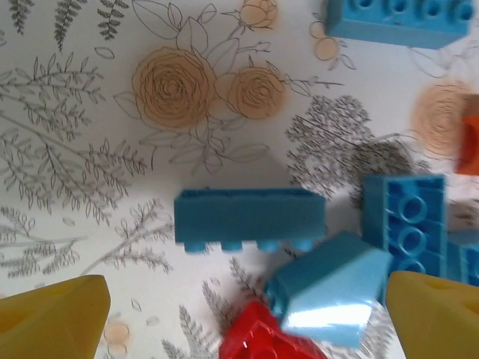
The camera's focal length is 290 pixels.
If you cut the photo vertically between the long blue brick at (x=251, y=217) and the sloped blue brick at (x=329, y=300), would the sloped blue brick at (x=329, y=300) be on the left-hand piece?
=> No
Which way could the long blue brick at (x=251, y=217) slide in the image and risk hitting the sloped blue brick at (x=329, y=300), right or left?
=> Right
